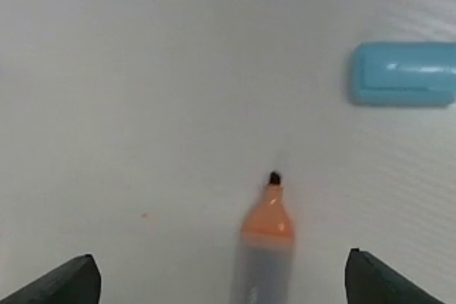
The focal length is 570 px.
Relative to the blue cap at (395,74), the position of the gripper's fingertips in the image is lower.
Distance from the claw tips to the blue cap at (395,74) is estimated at 4 in.
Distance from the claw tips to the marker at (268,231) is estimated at 3 in.
